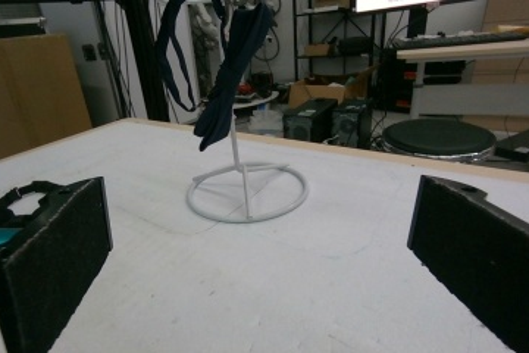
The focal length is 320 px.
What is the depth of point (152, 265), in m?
0.267
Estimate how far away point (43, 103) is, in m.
1.862
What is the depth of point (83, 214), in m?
0.080
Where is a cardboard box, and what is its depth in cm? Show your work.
Pixel: (340, 87)
Opposite edges: (290, 95), (366, 82)
Size in the image = sqrt((366 - 290)^2 + (95 - 82)^2) = 77 px
Actual size ≈ 60.1 cm
Depth = focal length * actual size / size in the image = 320 * 60.1 / 77 = 249.8 cm
